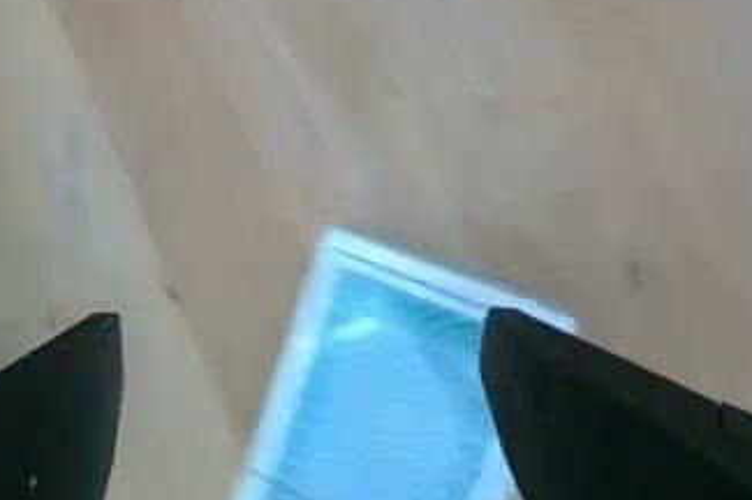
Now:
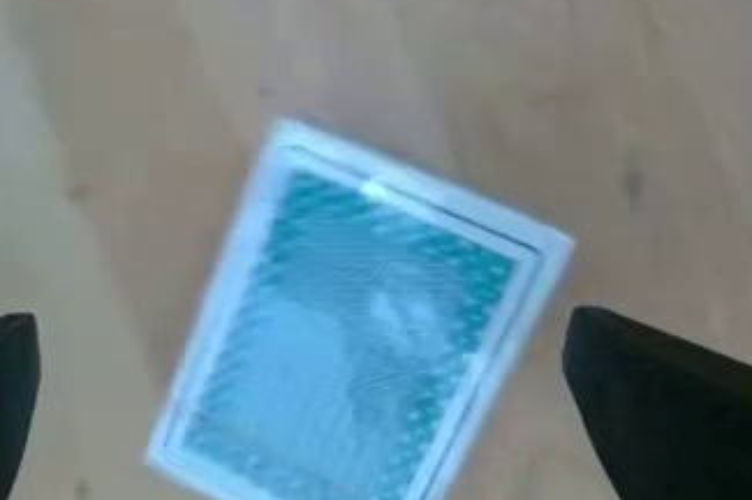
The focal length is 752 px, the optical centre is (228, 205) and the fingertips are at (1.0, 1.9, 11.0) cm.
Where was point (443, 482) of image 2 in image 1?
out of view
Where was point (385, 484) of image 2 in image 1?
out of view
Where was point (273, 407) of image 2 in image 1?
[335, 473]
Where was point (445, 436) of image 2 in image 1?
[478, 495]
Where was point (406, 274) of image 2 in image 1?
[438, 354]
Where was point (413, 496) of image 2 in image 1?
out of view
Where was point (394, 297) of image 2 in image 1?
[430, 374]
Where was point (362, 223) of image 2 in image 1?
[397, 311]
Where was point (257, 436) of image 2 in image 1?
[323, 499]
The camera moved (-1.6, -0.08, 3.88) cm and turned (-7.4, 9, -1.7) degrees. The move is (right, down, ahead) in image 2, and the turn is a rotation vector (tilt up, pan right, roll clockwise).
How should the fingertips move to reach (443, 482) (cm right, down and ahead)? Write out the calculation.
In image 1: out of view, so can't triangulate
Depth ≈ 15.8 cm
Right of the camera = (x - centre x) * depth / focal length = (443 - 228) * 15.8 / 752 = 4.5 cm
Down from the camera = (y - centre y) * depth / focal length = (482 - 205) * 15.8 / 752 = 5.8 cm
Offset = (right, down, depth) - fingertips = (4.5, 5.8, 15.8) - (1.0, 1.9, 11.0) = (3.5, 3.9, 4.8) cm
Is that point where the fingertips would close? no
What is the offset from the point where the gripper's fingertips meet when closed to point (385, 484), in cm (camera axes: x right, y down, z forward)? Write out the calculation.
In image 1: out of view, so can't triangulate
Depth ≈ 16.2 cm
Right of the camera = (x - centre x) * depth / focal length = (385 - 228) * 16.2 / 752 = 3.4 cm
Down from the camera = (y - centre y) * depth / focal length = (484 - 205) * 16.2 / 752 = 6.0 cm
Offset = (right, down, depth) - fingertips = (3.4, 6.0, 16.2) - (1.0, 1.9, 11.0) = (2.4, 4.1, 5.2) cm
Is that point where the fingertips would close? no
